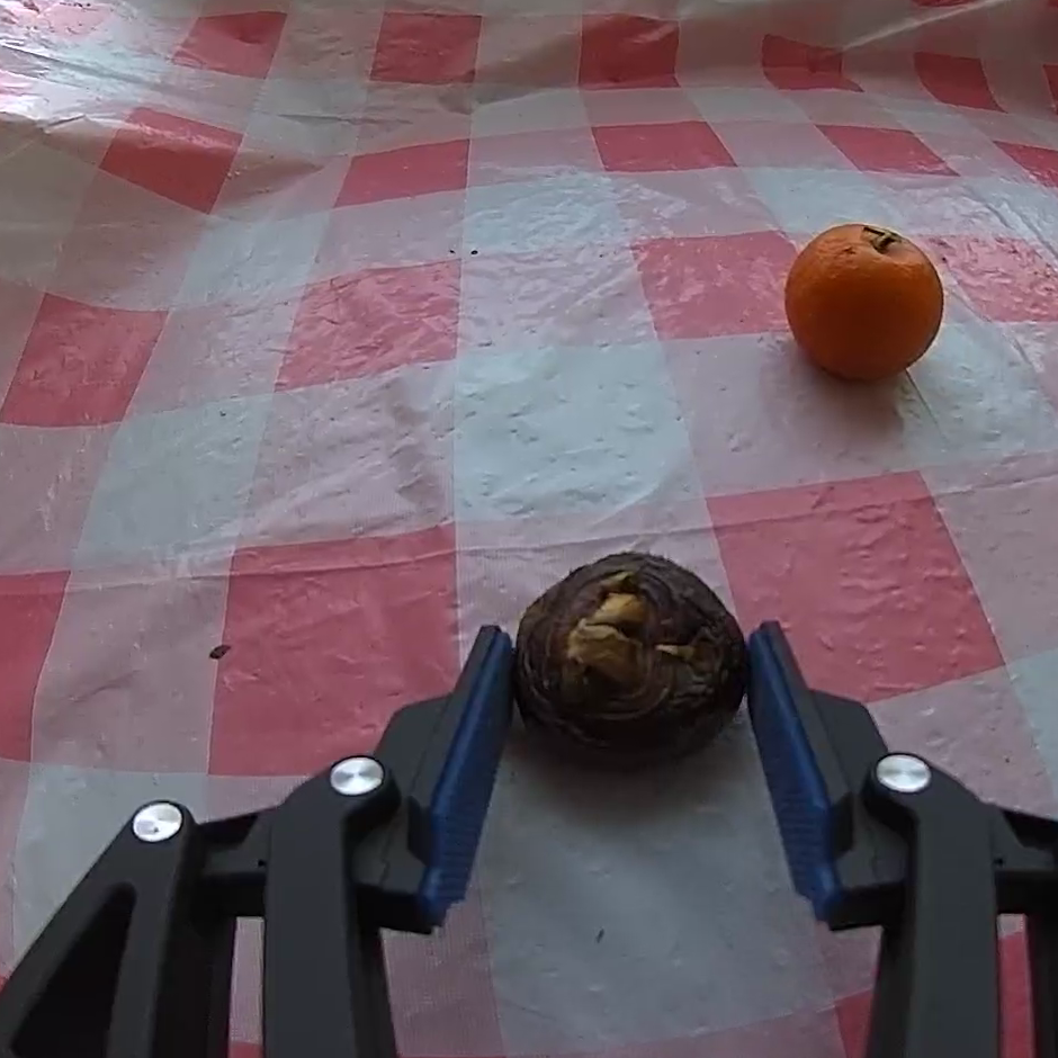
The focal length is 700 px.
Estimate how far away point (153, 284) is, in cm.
21.2
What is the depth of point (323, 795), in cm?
6.9
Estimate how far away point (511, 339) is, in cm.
19.4
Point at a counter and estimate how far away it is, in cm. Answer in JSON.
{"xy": [187, 432], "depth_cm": 17.2}
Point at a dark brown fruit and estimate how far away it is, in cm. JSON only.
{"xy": [631, 680], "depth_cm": 10.7}
